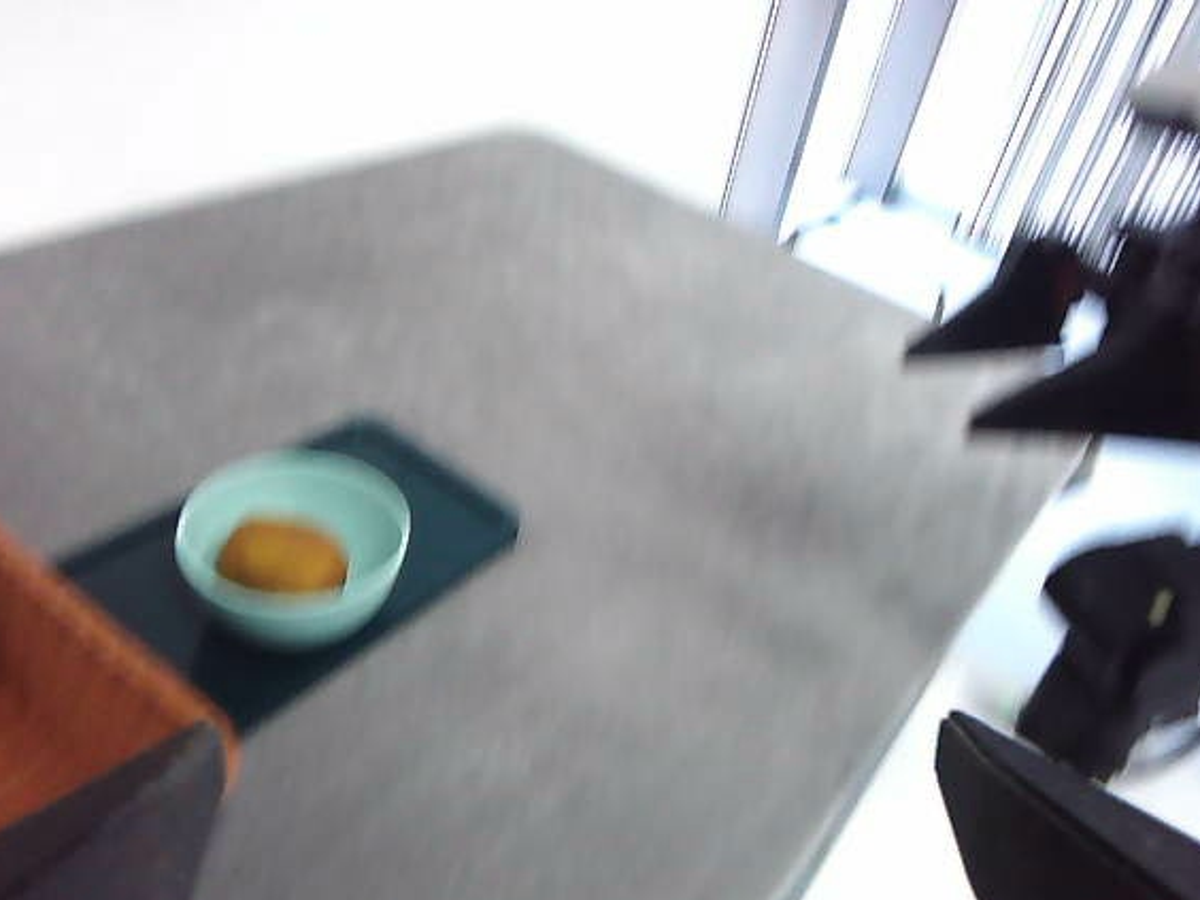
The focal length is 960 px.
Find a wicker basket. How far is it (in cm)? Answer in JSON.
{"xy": [60, 696], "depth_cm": 45.5}
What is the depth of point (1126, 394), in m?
0.405
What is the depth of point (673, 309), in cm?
93.1
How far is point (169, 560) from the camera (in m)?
0.574
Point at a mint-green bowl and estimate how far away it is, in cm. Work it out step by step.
Pixel: (339, 494)
Opposite edges: (183, 510), (393, 580)
Span in the image = √((393 - 183)² + (580 - 510)²) = 221 px
Actual span ≈ 12.3 cm
Distance from the camera = focal length × actual span / span in the image = 960 × 12.3 / 221 = 53.4 cm
